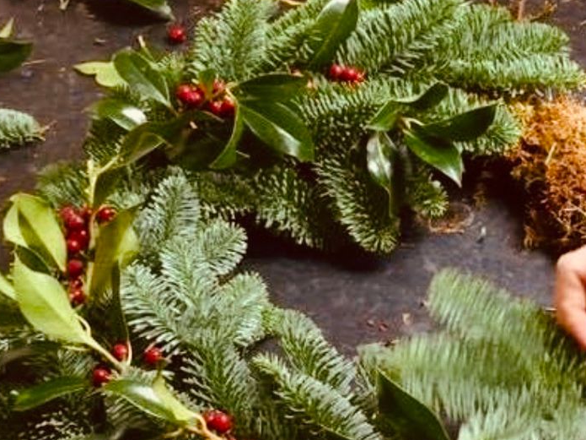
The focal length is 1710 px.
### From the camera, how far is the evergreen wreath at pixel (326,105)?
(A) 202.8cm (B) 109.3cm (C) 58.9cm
(B)

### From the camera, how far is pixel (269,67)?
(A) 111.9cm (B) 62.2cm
(A)

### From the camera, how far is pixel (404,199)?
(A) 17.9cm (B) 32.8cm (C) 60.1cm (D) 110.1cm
(D)

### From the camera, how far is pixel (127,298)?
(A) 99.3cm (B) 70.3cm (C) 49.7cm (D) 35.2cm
(A)

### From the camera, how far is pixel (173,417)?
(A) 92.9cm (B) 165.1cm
(A)

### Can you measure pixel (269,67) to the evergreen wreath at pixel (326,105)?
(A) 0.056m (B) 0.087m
(A)

